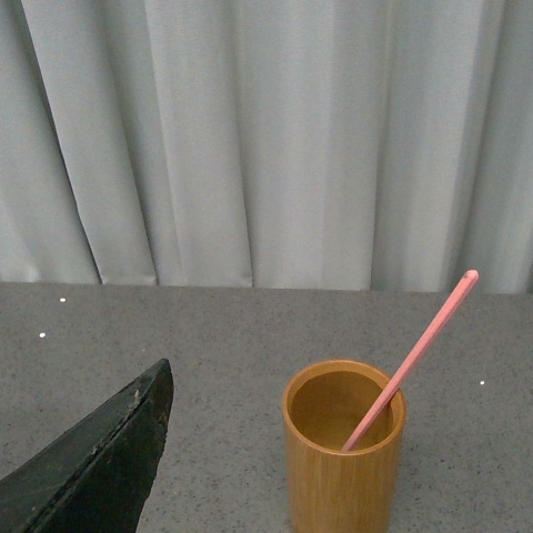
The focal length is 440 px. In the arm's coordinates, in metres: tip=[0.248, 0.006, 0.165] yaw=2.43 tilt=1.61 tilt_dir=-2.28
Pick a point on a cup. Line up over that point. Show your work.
Cup: pixel (342, 491)
Where the gripper would land: below the picture
Offset right in the picture ~ 0.007 m
Offset up in the picture ~ 0.101 m
Picture right, in the arm's axes = (cos(yaw), sin(yaw)) = (cos(2.43), sin(2.43)) = (-0.757, 0.653)
Picture up, in the arm's axes = (-sin(yaw), cos(yaw)) = (-0.653, -0.757)
Move = offset right * picture right + offset up * picture up = 0.007 * (-0.757, 0.653) + 0.101 * (-0.653, -0.757) = (-0.071, -0.072) m
Goal = tip + move = (0.248, 0.006) + (-0.071, -0.072) = (0.177, -0.066) m
Distance to move = sqrt((-0.071)**2 + (-0.072)**2) = 0.101 m
Lined up before the move (within 0.02 m)? 0.101 >= 0.02, so no
